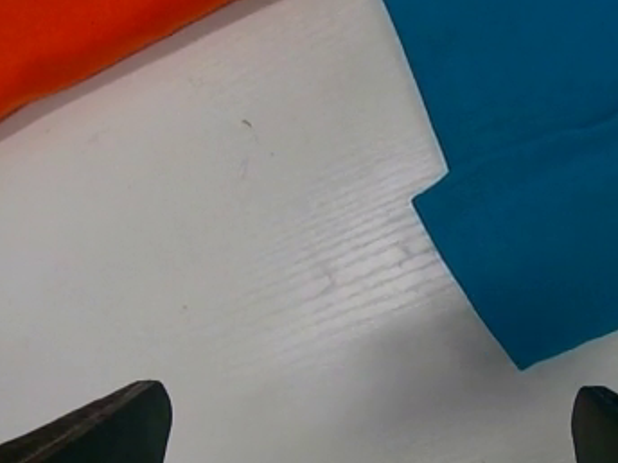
Of the spot at (523,219) and the spot at (4,15), is the latter farther from the camera? Reply YES or NO.

YES.

Where along the depth axis is the spot at (158,24), counting from the camera? I need it in mm. Number only.

264

Can you measure the spot at (164,160) to the spot at (523,219)? I need it in mm. Number only.

138

how far is the spot at (4,15) from the spot at (158,24) in real life
I need it in mm. Number only.

56

depth from camera for the spot at (308,350)
I need it in mm. Number only.

262

The spot at (317,390) is how far from the camera? I need it in mm. Number only.

260

Depth of the spot at (164,160) from the viewer? I need it in mm. Number only.

282

